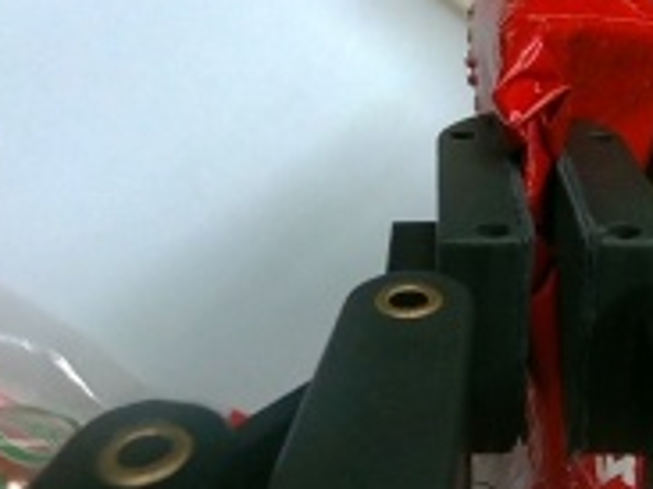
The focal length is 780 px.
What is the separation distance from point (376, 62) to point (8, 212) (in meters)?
0.119

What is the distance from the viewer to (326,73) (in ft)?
0.834

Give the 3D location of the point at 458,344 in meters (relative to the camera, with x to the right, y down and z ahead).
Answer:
(0.011, 0.009, 0.066)

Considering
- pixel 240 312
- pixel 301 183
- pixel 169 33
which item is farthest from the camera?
pixel 169 33

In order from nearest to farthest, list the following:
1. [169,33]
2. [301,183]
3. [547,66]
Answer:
1. [547,66]
2. [301,183]
3. [169,33]

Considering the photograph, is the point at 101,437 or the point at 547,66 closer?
the point at 101,437

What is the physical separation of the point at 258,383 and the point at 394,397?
13.8 centimetres

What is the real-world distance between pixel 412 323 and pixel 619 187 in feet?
0.102

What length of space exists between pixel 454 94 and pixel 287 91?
5.6 centimetres

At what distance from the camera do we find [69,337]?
0.195m

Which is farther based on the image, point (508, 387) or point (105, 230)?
point (105, 230)

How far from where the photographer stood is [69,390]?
0.184 m

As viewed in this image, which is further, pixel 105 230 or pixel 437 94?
pixel 437 94

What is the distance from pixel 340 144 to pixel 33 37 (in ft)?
0.310

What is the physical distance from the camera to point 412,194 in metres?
0.232

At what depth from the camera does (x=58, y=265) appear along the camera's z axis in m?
0.206

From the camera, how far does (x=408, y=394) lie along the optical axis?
0.061 m

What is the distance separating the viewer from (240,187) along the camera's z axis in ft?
0.740

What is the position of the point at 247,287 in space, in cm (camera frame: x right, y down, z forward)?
(-1.9, 1.1, 20.9)

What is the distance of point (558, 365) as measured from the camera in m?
0.086

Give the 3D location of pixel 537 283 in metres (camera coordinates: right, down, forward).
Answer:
(0.025, 0.005, 0.090)

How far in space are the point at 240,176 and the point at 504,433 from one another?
15.7 centimetres

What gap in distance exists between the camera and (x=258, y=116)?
0.240 m
